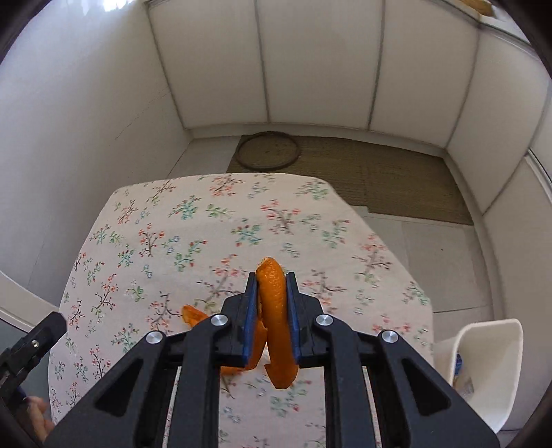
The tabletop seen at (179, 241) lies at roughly 28.1 centimetres from the camera.
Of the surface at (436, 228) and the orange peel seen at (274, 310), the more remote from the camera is the surface at (436, 228).
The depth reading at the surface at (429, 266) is 48.9 centimetres.
